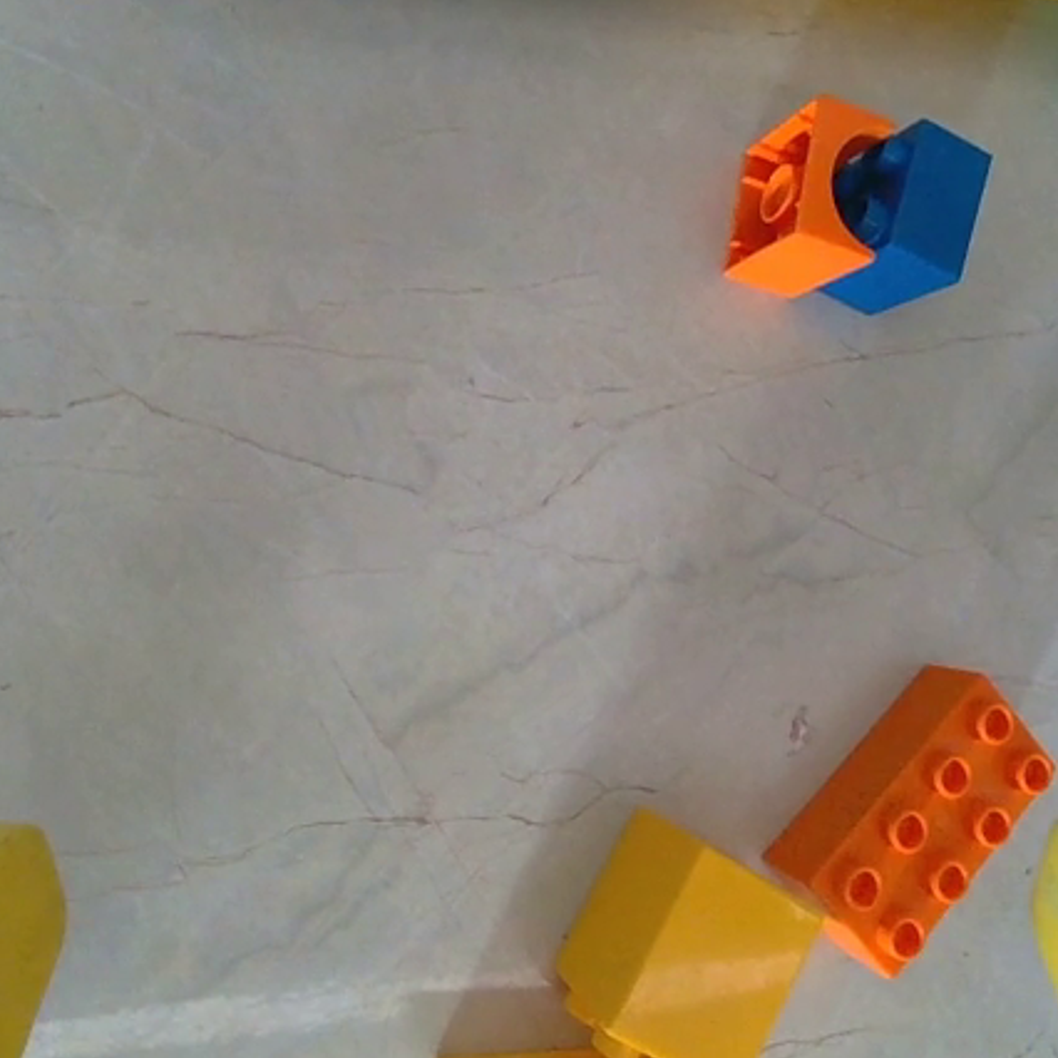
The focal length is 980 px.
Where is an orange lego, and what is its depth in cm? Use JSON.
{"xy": [895, 835], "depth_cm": 20.7}
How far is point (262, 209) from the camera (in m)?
0.195
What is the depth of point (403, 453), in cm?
20.1
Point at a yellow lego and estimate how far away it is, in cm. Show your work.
Position in the image: (686, 947)
Opposite edges: (583, 911), (777, 1012)
Apparent size = √((777 - 583)² + (1012 - 911)²) = 219 px
Actual size ≈ 4.2 cm
Depth = focal length × actual size / apparent size = 980 × 4.2 / 219 = 18.8 cm
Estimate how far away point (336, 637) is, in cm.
19.5
